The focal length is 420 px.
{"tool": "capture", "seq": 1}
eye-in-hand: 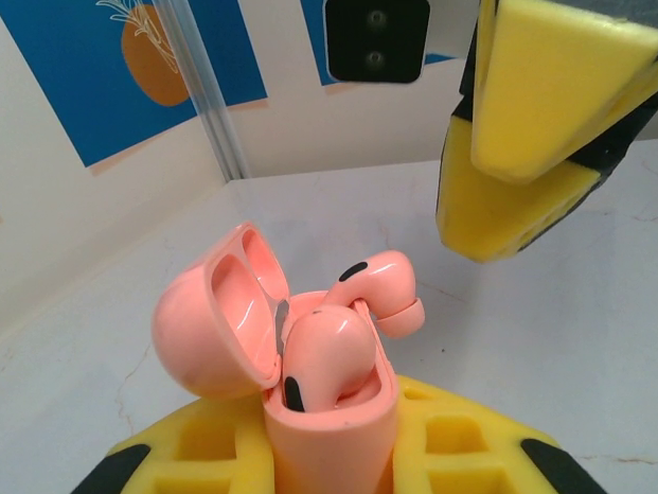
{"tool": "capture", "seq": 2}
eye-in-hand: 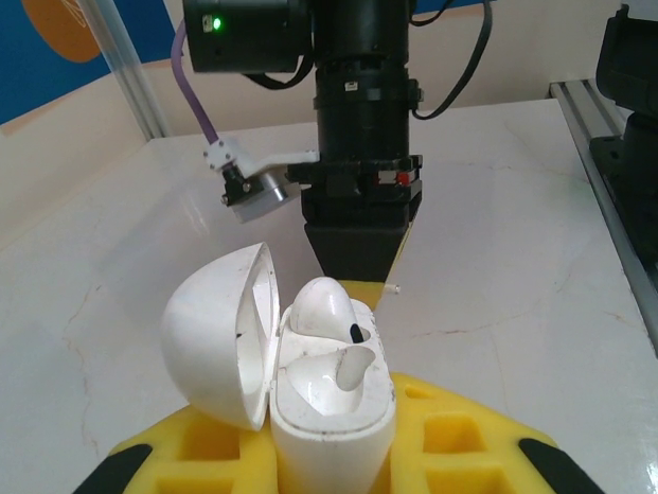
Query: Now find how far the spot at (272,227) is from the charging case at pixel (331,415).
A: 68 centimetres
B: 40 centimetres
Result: B
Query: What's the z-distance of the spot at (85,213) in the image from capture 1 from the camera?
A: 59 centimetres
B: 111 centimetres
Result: A
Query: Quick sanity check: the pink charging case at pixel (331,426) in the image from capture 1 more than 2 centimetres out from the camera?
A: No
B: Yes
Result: B
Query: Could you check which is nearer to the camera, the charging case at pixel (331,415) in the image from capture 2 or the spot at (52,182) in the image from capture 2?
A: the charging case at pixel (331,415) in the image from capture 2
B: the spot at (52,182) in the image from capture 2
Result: A
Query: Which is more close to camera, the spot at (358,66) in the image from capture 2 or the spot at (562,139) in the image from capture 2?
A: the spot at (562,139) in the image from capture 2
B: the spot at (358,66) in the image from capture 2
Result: B
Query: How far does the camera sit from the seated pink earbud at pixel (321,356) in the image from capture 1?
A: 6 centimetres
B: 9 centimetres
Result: A
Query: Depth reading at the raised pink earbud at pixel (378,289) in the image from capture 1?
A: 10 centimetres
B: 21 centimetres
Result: A
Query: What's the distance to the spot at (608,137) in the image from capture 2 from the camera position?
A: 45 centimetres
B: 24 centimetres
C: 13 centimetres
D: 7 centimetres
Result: A
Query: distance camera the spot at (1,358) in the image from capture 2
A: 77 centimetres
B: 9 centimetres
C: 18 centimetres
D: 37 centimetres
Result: D
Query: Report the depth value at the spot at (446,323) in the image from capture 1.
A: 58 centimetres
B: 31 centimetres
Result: B
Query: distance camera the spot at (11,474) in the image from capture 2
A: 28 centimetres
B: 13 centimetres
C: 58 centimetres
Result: A
